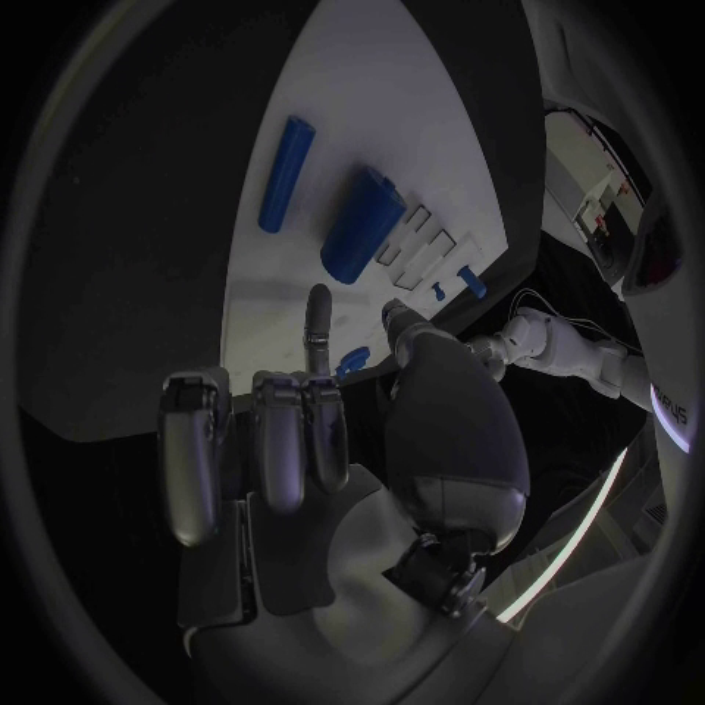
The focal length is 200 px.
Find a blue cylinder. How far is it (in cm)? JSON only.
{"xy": [373, 206], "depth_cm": 9.7}
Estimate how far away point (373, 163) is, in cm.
10.3
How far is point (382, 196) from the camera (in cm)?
9.3
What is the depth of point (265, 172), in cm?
8.3
